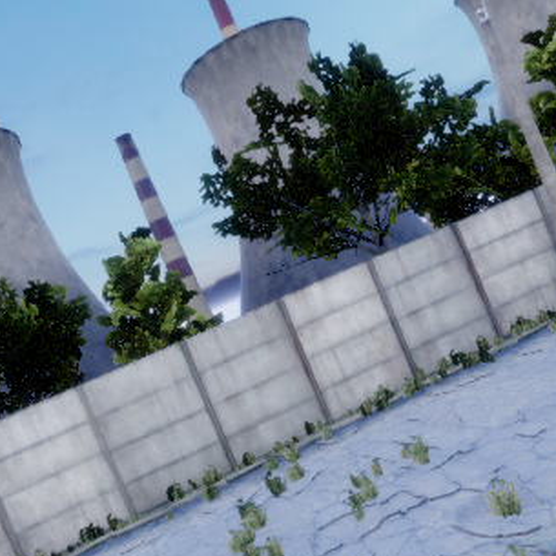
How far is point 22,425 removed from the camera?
550 inches

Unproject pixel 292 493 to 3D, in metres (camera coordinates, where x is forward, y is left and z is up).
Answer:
(11.77, -0.26, -4.48)

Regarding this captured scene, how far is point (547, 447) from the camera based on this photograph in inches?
382

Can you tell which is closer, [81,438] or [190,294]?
[81,438]

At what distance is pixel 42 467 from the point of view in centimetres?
1398

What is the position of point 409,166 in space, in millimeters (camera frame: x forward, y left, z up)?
(19205, -4035, 3390)

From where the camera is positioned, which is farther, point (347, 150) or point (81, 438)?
point (347, 150)

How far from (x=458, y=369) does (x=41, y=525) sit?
461 inches

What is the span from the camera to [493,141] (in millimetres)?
24291

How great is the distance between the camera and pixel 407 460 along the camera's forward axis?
1129 cm

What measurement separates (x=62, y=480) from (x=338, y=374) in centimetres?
785

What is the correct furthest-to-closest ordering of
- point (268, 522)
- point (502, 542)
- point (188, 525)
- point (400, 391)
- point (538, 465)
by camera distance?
1. point (400, 391)
2. point (188, 525)
3. point (268, 522)
4. point (538, 465)
5. point (502, 542)

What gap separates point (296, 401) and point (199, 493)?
3600 mm

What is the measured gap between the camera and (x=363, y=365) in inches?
652

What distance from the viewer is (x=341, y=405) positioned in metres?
16.3

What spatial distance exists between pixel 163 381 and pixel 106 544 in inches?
163

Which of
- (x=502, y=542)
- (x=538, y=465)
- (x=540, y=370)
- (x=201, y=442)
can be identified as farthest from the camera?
(x=201, y=442)

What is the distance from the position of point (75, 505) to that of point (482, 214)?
14.1m

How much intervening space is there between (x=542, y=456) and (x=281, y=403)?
297 inches

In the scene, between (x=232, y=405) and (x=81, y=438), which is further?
(x=232, y=405)

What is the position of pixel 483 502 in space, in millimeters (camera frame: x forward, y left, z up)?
(8516, -2937, -3287)

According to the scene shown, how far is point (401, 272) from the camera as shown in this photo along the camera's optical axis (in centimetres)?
1722

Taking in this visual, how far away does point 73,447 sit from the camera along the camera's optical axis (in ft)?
46.7
